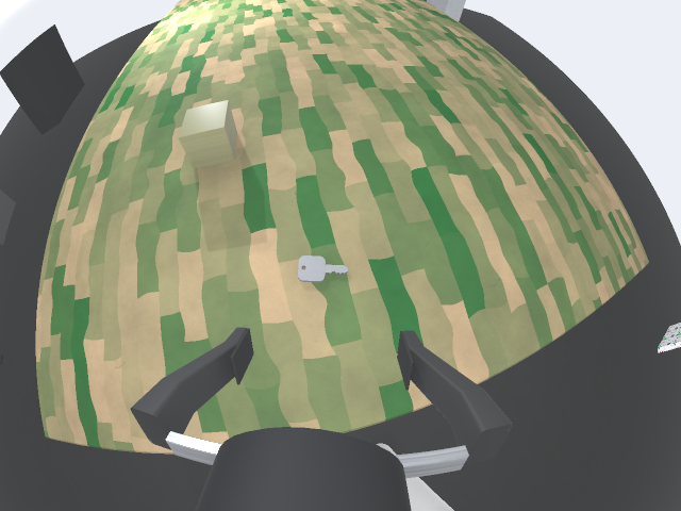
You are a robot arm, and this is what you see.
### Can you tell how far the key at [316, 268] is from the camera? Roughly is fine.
~24 cm

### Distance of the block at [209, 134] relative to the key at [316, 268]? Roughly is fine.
~18 cm

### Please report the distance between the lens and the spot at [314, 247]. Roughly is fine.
~25 cm

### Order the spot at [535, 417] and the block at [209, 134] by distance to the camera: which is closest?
the block at [209, 134]

